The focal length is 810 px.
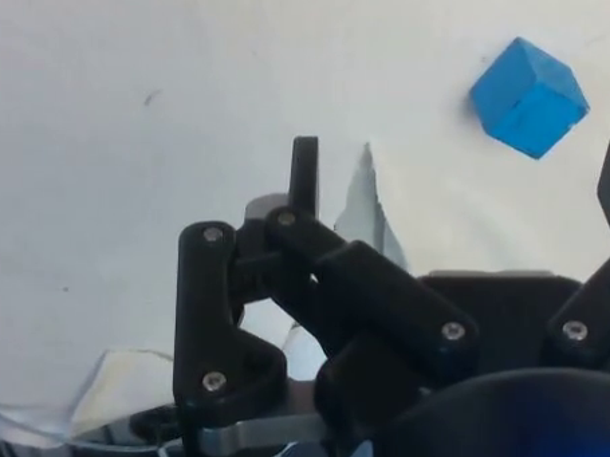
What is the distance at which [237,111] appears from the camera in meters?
0.572

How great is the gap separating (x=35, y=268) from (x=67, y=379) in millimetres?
153

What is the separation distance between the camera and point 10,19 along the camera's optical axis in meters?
0.518

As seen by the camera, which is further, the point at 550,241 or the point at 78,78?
the point at 550,241

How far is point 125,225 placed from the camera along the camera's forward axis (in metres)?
0.643

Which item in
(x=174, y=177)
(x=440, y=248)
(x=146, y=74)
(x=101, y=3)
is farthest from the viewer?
(x=440, y=248)

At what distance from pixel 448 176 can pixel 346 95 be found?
0.363 ft

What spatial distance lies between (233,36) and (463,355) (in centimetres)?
43.0

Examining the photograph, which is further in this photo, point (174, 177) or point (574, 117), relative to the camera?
point (174, 177)

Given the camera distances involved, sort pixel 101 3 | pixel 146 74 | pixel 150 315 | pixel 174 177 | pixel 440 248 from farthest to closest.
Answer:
1. pixel 150 315
2. pixel 440 248
3. pixel 174 177
4. pixel 146 74
5. pixel 101 3

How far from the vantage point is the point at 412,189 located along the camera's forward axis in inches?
24.76

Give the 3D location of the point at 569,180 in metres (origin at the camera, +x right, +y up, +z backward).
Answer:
(0.206, 0.038, -0.629)

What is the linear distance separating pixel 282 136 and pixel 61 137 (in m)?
0.152

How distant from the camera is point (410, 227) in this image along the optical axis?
25.63 inches

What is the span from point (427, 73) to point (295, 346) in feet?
0.909

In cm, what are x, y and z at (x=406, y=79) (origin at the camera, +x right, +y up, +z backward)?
(7.0, 10.1, -55.9)

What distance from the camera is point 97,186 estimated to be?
0.614 meters

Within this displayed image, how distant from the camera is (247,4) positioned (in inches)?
20.29

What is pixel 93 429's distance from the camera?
83.7cm

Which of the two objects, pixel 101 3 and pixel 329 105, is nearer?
pixel 101 3

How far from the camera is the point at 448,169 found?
0.617 meters

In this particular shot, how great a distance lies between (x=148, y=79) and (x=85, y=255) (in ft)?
0.590

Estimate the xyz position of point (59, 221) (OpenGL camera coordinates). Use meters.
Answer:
(-0.187, 0.005, -0.637)
